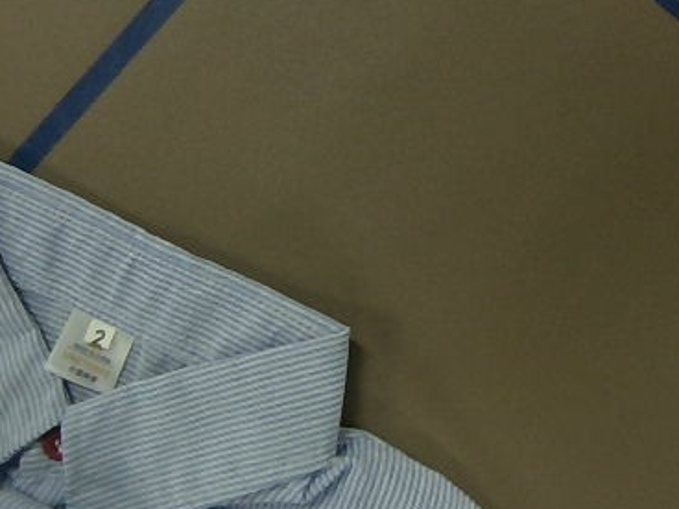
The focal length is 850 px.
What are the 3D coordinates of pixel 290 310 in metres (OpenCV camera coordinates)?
(-0.017, 0.020, 0.304)

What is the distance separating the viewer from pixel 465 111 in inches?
12.07

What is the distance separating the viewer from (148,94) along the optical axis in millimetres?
321

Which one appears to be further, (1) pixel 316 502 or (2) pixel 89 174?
(2) pixel 89 174

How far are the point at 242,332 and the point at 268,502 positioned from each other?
6.0 centimetres

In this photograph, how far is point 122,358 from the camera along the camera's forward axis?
0.314 meters

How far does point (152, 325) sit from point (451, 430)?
0.114 meters

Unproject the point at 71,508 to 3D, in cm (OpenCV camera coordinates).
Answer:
(-9.6, 9.1, 31.5)

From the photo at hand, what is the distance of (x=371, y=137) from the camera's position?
31.0 centimetres

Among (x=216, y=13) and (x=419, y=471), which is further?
(x=216, y=13)

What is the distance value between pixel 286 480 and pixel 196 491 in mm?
32

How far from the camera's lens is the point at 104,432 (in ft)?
1.032

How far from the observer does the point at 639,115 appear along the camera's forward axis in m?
0.299

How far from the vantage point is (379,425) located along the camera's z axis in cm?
30.7

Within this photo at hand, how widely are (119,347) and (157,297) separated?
0.075ft

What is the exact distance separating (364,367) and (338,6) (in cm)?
13.3

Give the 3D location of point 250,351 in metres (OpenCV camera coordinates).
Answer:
(-0.031, 0.034, 0.305)

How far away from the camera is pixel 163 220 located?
12.49 inches

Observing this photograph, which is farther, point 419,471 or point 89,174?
point 89,174

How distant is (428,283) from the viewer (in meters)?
0.306

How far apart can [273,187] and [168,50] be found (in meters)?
0.064
